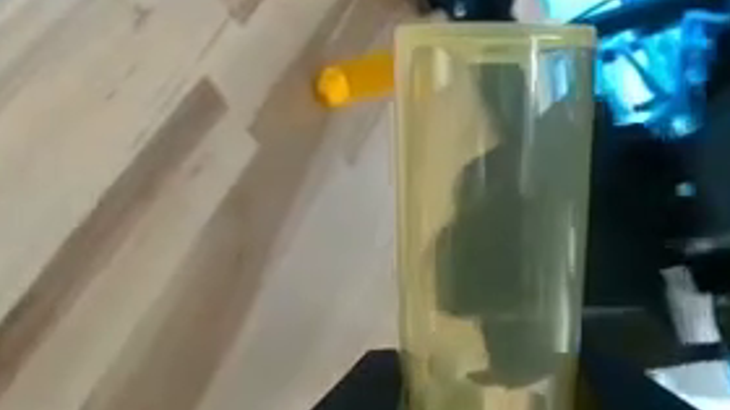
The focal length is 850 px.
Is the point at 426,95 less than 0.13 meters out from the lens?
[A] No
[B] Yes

B

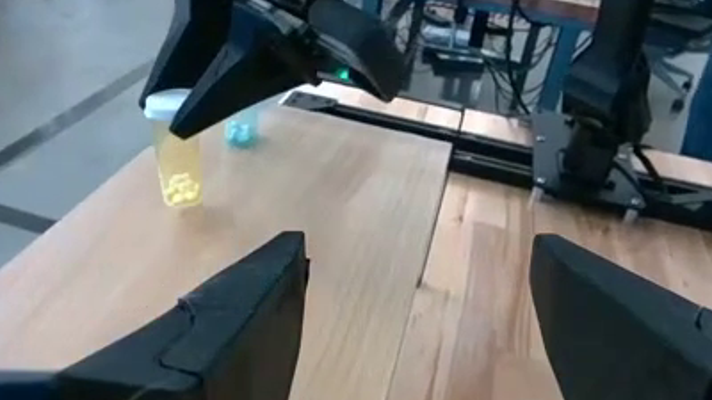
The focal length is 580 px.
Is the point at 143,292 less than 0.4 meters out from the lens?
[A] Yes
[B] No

A

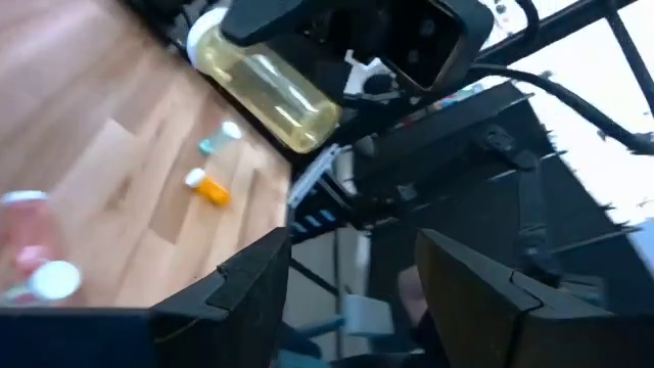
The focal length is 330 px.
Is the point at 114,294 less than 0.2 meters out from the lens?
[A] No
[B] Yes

A

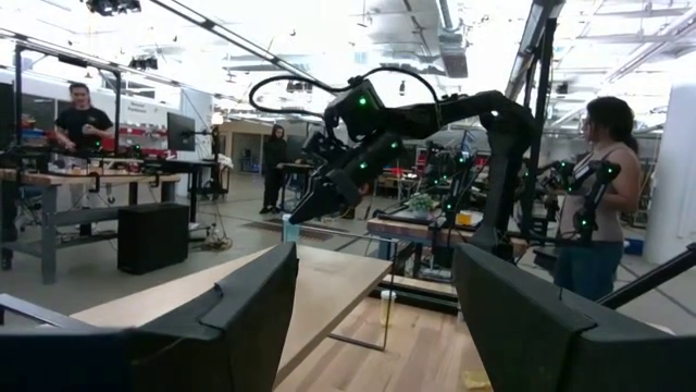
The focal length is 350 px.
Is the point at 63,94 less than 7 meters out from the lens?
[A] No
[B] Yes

B

